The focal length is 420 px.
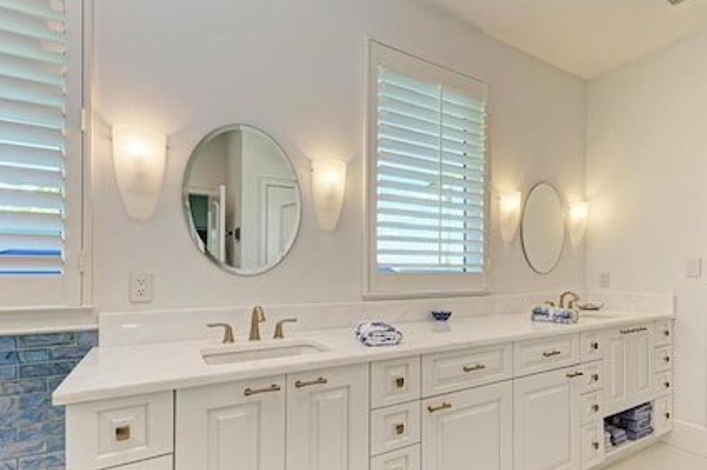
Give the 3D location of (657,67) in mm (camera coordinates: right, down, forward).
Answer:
(2236, -1223, 2905)

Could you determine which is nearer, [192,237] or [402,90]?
[192,237]

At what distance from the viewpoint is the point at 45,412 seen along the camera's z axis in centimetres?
163

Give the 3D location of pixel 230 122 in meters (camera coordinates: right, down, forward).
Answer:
(-0.54, -0.51, 2.03)

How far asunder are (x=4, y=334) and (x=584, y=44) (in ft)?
11.7

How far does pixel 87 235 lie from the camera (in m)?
1.73

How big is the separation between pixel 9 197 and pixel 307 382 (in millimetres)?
1244

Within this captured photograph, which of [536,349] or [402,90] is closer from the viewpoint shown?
[536,349]

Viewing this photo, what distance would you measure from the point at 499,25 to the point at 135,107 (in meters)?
2.20

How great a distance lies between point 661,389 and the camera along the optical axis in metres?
2.53

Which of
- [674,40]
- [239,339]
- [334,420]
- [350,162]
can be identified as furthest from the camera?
[674,40]

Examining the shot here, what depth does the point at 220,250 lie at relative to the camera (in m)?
1.95

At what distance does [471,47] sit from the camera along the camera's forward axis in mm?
2748

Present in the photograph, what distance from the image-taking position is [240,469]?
133cm

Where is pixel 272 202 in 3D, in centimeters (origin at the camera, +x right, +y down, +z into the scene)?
(-37, -15, 208)

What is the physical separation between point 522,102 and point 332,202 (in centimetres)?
177

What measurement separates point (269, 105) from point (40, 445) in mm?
1659

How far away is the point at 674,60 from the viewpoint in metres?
2.80

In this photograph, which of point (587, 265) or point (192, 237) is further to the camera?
point (587, 265)

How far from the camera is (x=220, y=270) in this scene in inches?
76.6

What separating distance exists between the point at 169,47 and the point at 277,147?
0.58 metres

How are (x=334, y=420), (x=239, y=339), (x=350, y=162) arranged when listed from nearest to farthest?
(x=334, y=420)
(x=239, y=339)
(x=350, y=162)

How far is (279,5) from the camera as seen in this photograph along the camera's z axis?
7.14 feet
